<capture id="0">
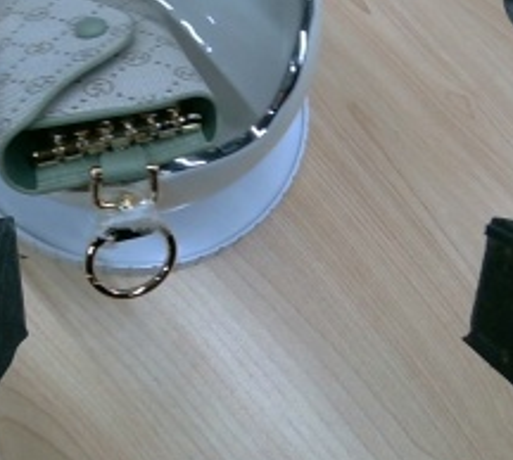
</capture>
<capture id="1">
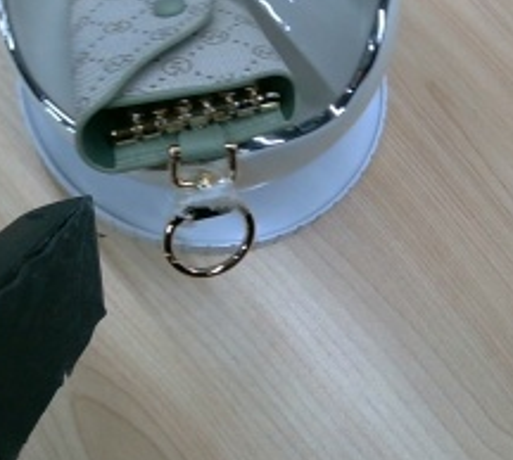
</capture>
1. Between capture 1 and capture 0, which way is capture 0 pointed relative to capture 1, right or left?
Right.
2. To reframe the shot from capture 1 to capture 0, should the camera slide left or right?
Right.
